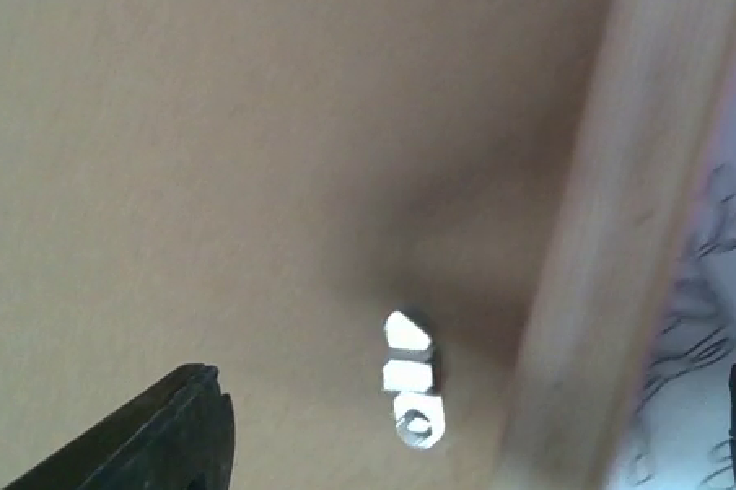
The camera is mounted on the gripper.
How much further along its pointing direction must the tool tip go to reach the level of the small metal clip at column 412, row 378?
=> 1.8 cm
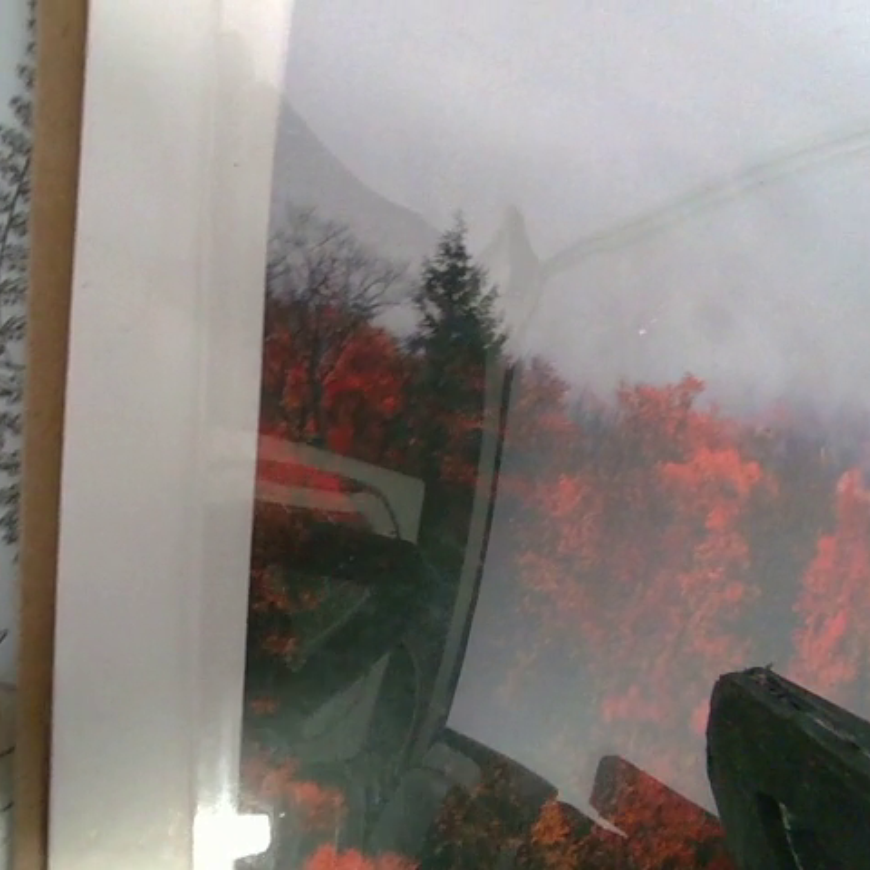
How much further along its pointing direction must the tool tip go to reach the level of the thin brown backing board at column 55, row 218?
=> 2.8 cm
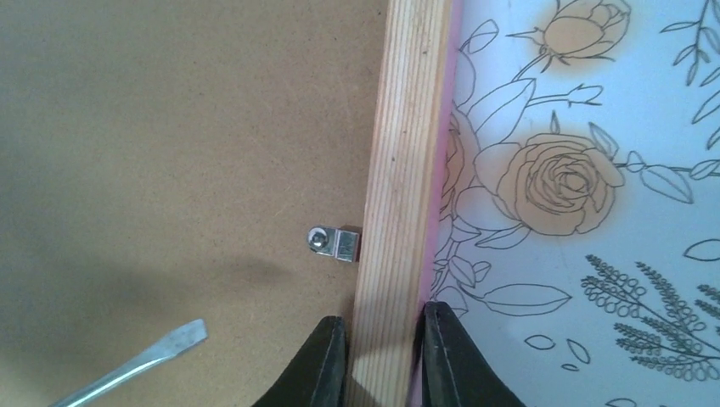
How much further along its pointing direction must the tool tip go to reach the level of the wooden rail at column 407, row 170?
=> 1.2 cm
